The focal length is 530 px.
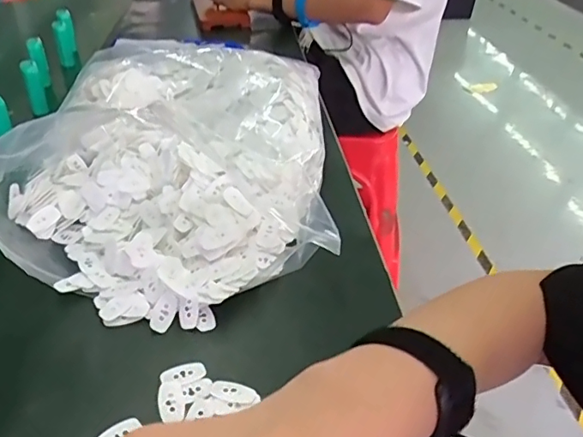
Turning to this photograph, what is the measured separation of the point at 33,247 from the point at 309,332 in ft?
0.821

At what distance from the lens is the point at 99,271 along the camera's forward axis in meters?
0.427

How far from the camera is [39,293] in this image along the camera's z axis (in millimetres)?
397

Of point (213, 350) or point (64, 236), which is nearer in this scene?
point (213, 350)

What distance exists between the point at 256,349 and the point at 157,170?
20.6 centimetres

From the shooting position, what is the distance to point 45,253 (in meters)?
0.443

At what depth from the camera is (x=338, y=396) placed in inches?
8.46

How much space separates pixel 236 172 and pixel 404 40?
706 mm

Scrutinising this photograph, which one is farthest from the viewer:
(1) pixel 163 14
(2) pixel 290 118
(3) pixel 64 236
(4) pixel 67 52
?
(1) pixel 163 14

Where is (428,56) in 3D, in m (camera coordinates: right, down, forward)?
(0.289, -0.343, 1.140)

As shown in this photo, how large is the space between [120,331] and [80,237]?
0.378 ft

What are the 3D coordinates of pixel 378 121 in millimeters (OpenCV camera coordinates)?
(188, -211, 1159)

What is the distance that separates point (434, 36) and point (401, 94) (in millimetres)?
132

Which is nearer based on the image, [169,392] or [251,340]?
[169,392]

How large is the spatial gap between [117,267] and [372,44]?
0.821m

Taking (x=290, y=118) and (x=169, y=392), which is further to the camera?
(x=290, y=118)

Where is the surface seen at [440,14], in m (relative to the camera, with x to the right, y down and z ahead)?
(0.319, -0.439, 1.157)

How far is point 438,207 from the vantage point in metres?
1.717

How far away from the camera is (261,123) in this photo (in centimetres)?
55.9

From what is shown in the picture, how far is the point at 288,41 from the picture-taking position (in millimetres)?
1007

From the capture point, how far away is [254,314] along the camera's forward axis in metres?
0.420

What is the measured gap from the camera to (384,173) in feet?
3.978

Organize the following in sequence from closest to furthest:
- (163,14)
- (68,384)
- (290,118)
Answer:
1. (68,384)
2. (290,118)
3. (163,14)
